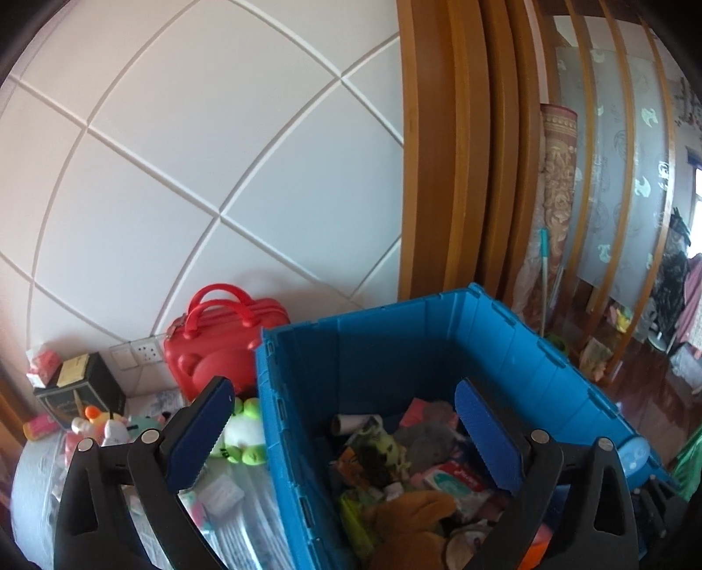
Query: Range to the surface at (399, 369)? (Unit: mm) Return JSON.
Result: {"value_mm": 519}
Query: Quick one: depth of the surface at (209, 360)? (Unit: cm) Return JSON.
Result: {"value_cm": 49.4}
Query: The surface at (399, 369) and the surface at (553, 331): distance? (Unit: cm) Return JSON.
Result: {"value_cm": 109.9}
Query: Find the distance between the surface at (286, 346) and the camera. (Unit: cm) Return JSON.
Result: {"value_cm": 41.7}
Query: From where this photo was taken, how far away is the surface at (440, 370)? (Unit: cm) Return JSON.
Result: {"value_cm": 56.3}
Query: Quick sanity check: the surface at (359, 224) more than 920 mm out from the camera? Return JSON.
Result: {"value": false}
